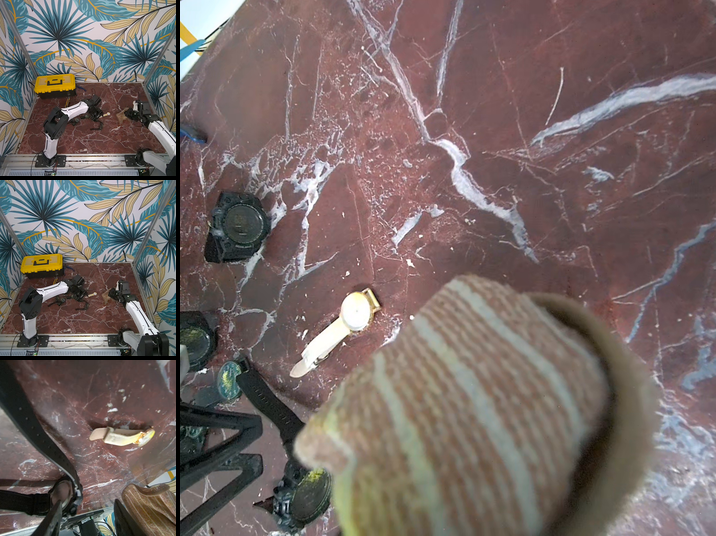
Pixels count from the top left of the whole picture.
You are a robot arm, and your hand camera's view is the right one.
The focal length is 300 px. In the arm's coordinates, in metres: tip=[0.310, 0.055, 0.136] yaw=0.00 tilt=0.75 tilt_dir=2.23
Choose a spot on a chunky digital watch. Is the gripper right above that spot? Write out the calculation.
Chunky digital watch: pixel (237, 228)
Going straight down, the gripper lands at: (501, 364)
Gap right in the picture ≈ -0.255 m
Gap up in the picture ≈ 0.105 m
Picture right, in the arm's axes = (cos(yaw), sin(yaw)) = (cos(0.00), sin(0.00)) = (1.000, 0.000)
Picture up, in the arm's axes = (-sin(yaw), cos(yaw)) = (0.000, 1.000)
Move = gap right * picture right + gap up * picture up = -0.255 * (1.000, 0.000) + 0.105 * (0.000, 1.000) = (-0.255, 0.105) m
Target = tip + move = (0.310, 0.055) + (-0.255, 0.105) = (0.055, 0.160) m
Distance to move = sqrt((-0.255)^2 + 0.105^2) = 0.276 m
Lined up (within 0.02 m)? 0.276 >= 0.02, so no
